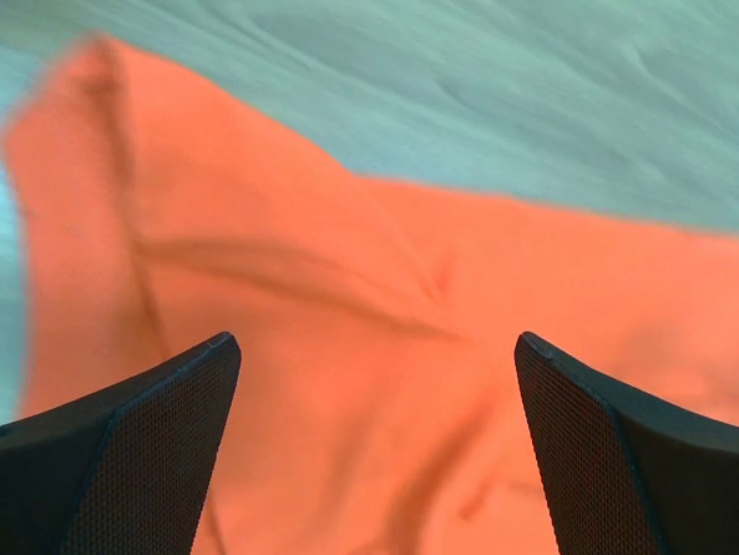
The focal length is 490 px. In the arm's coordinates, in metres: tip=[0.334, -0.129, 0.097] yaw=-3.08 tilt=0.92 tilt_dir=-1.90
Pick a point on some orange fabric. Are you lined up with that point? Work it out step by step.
Orange fabric: at (185, 220)
Spot straight below the gripper: (297, 316)
Error right in the image: about -0.048 m
Error up in the image: about 0.042 m
Image right, in the arm's axes = (cos(yaw), sin(yaw)) = (cos(-3.08), sin(-3.08)) = (-0.998, -0.062)
Image up, in the arm's axes = (-sin(yaw), cos(yaw)) = (0.062, -0.998)
Move = error right * image right + error up * image up = -0.048 * (-0.998, -0.062) + 0.042 * (0.062, -0.998) = (0.051, -0.039) m
Goal = tip + move = (0.334, -0.129) + (0.051, -0.039) = (0.385, -0.168) m
Distance to move = sqrt(0.051^2 + (-0.039)^2) = 0.064 m
Lined up (within 0.02 m)? 0.064 >= 0.02, so no
